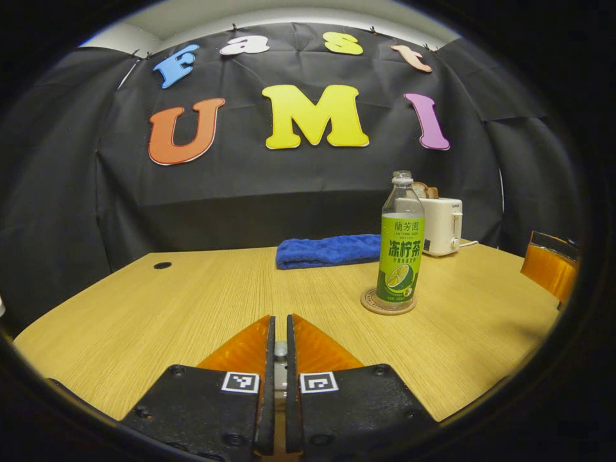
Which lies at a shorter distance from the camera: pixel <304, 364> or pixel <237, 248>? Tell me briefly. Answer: In the depth comparison of pixel <304, 364> and pixel <237, 248>, the closer one is pixel <304, 364>.
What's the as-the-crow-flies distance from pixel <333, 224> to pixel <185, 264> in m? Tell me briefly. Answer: The direct distance between pixel <333, 224> and pixel <185, 264> works out to 0.455 m.
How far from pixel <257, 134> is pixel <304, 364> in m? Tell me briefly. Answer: In the real scene, pixel <304, 364> and pixel <257, 134> are separated by 0.674 m, point to point.
